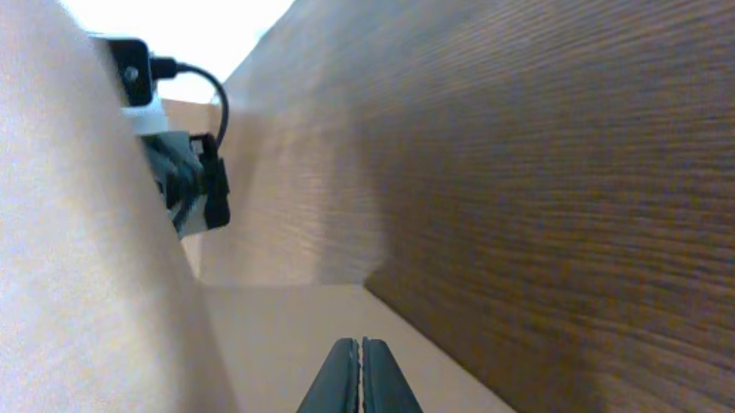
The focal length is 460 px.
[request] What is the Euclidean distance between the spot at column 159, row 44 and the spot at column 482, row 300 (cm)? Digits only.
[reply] 58.5
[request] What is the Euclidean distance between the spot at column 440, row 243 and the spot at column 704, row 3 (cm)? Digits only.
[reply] 13.7
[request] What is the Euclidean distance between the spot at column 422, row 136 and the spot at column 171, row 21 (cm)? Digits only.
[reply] 43.4
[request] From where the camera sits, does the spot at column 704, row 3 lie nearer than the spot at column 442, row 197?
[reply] yes
